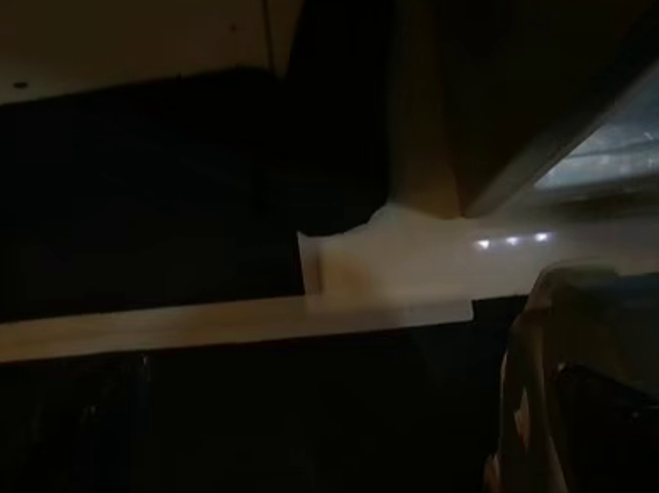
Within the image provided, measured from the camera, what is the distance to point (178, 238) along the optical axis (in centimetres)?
52.1

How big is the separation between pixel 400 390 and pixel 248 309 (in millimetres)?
128

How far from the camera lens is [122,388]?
0.096m

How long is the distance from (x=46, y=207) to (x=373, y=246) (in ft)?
0.832

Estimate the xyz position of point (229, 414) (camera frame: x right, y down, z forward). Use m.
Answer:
(-0.075, 0.126, 0.504)

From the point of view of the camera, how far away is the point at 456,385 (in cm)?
50.4

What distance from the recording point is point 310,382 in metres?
0.506

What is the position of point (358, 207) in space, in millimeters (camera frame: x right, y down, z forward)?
(21, -28, 516)

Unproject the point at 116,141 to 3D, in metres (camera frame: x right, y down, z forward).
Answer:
(-0.165, -0.081, 0.531)

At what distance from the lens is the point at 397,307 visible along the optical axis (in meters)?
0.513

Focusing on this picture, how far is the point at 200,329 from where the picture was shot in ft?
1.679

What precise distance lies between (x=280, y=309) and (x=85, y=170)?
186 millimetres

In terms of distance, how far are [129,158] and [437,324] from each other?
266mm

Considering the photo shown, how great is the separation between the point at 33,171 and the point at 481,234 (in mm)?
347

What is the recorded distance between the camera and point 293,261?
517 mm

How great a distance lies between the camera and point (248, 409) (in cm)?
50.4

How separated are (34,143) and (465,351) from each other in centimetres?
36.6

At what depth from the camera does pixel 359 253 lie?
51.8 cm
